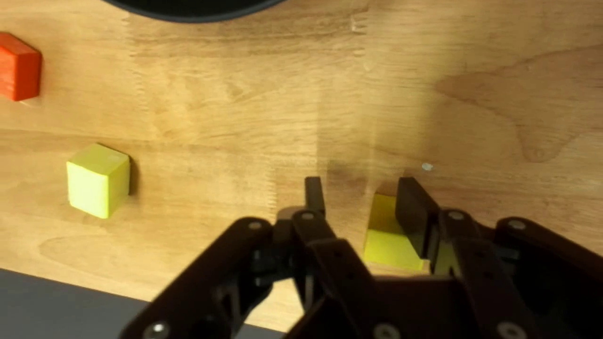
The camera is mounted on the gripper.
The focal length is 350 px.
### Does the yellow block @ (394, 248) lie farther from the camera than the surface at (70, 322)?
No.

### How far back from the lens is the surface at (209, 209)? Reply in plain English.
It's about 0.231 m away.

### Work out how far the surface at (513, 232) is from the camera's viewpoint. Reply in plain English.
I'd estimate 0.115 m.

### the camera and the surface at (426, 141) more than 0.35 m apart?
No.

### When you look at this picture and think about how far things are from the camera, which would you say is nearer, the surface at (581, 250) or the surface at (479, 319)? Reply in plain English.
It looks like the surface at (479, 319) is nearer.

### depth of the surface at (65, 248)
Reply in plain English.
The surface at (65, 248) sits about 0.294 m away.

